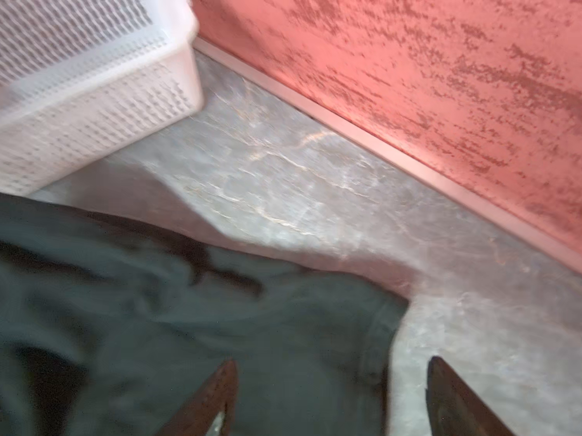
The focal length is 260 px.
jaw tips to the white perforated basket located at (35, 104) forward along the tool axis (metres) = 0.205
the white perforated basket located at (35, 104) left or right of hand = left
